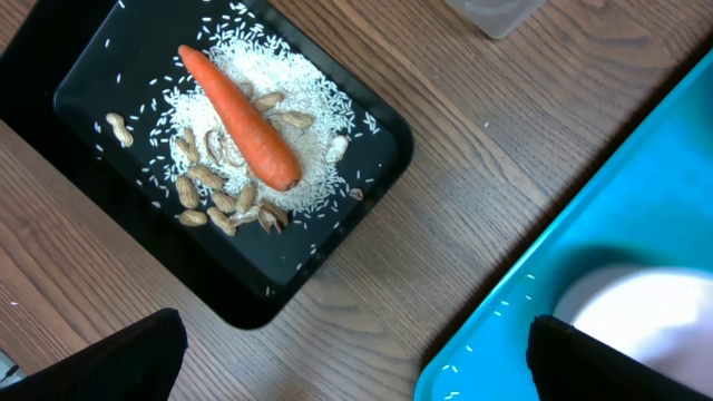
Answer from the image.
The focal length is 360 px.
Give me the fingertip distance to the teal tray at (x=635, y=221).
Answer: 25.1 centimetres away.
Tell me the up/down offset of the black tray at (x=60, y=90) relative to the end effector's line of sight in the wrist image.
Answer: Target offset 2.5 centimetres up.
The black tray at (x=60, y=90), left of the hand or right of it?
Answer: For the black tray at (x=60, y=90), it's left.
Is the carrot at (x=271, y=159) leftwards compared to the claw?
Answer: yep
By how much should the gripper move forward to bring its tips level with the black tray at (x=60, y=90)?
Answer: 22.7 centimetres along the approach axis.
